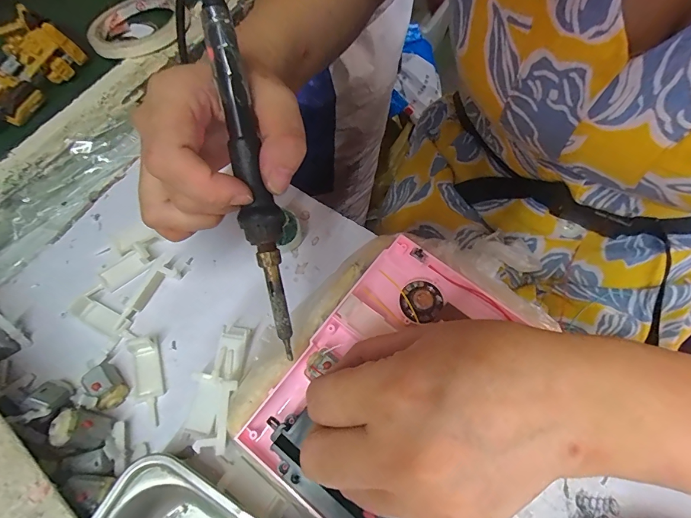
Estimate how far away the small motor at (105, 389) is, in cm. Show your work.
Edges: (93, 367), (117, 406)
True size ≈ 3.0 cm
Apparent size = √((117 − 93)² + (406 − 367)²) = 46 px
Focal length ≈ 380 px
Depth = focal length × true size ÷ apparent size = 380 × 3.0 ÷ 46 = 24.8 cm
